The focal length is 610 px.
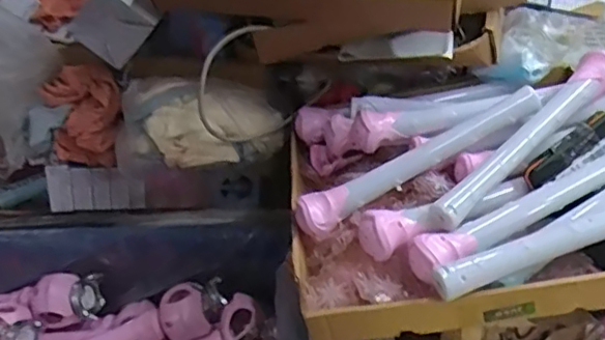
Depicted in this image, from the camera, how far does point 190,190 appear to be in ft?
3.276

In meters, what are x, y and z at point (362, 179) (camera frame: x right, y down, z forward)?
(0.068, 0.011, 0.701)

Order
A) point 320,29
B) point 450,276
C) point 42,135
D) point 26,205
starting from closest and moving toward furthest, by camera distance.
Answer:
point 450,276 → point 320,29 → point 42,135 → point 26,205

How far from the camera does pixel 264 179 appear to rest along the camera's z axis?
3.251 feet

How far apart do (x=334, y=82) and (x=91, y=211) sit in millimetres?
431

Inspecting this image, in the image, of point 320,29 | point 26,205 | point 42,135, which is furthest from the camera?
point 26,205

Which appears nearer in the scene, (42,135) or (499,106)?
(499,106)

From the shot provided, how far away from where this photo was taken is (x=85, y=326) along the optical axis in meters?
0.968

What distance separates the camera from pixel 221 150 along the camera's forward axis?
0.855 metres

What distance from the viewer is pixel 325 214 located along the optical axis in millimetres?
689

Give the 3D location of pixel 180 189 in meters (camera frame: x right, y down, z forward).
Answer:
(-0.198, 0.031, 0.996)

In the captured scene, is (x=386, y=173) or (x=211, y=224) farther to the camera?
(x=211, y=224)

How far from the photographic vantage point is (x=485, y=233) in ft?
2.089

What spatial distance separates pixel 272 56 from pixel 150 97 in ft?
0.633

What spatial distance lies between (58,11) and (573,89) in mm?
712

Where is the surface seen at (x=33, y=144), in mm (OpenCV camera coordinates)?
(-388, -37, 882)

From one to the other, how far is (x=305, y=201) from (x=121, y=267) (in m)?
0.417

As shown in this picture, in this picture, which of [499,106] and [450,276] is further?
[499,106]

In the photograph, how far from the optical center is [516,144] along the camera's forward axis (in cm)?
67.4

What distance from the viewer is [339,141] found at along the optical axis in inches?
30.33

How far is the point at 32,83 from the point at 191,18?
256 mm

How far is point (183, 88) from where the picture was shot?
0.837 meters

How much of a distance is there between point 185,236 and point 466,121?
0.475 meters
